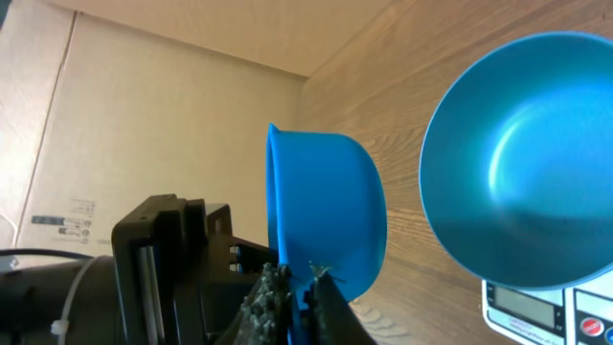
[INFO] which farther the point at (423, 107) or the point at (115, 177): The point at (115, 177).
[INFO] which farther the point at (357, 238) or the point at (200, 20): The point at (200, 20).
[INFO] which farther the point at (294, 258) or the point at (488, 237): The point at (488, 237).
[INFO] the point at (512, 153) distance from viewpoint: 0.27 m.
